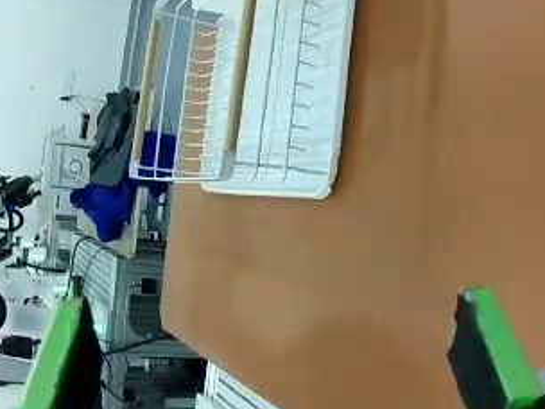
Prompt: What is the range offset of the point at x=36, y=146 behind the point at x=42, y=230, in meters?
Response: around 1.61 metres

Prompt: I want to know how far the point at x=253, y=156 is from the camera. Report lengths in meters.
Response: around 0.96 metres

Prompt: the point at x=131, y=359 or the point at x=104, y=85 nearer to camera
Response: the point at x=131, y=359

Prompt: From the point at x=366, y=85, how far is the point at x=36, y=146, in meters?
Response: around 5.50 metres

